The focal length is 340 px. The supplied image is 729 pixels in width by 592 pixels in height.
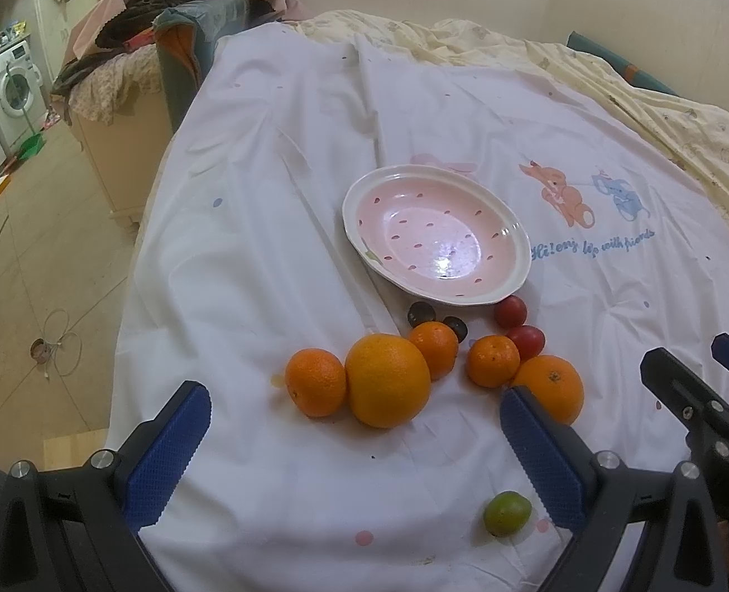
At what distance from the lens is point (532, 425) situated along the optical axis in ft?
0.276

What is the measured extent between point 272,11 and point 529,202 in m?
0.845

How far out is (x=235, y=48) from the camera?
17.08 inches

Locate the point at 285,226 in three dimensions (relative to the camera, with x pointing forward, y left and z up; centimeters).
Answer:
(31.4, 7.4, 6.5)

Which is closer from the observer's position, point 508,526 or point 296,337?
point 508,526

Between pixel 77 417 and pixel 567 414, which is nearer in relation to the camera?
pixel 567 414

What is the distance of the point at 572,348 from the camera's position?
0.276 metres

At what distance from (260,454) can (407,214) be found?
0.284 metres

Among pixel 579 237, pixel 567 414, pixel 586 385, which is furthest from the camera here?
pixel 579 237

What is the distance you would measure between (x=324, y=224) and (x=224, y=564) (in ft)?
0.953

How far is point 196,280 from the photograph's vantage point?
25.2cm

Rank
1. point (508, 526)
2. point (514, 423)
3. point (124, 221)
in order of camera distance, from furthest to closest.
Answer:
point (124, 221), point (508, 526), point (514, 423)

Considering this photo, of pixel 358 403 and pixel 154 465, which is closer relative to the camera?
pixel 154 465

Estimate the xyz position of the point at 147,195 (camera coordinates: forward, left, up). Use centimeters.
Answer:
(77.9, 59.5, 27.5)

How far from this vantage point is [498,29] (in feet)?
4.059

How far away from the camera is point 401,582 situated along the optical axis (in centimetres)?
15.0

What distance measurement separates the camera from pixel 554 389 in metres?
0.213

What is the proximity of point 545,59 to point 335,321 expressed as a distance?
49.72 inches

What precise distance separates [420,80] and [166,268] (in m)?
0.615

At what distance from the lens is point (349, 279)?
0.295 m

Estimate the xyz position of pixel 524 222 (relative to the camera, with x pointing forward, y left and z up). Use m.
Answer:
(0.379, -0.195, 0.088)

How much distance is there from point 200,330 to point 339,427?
0.393 ft

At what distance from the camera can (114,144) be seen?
624mm
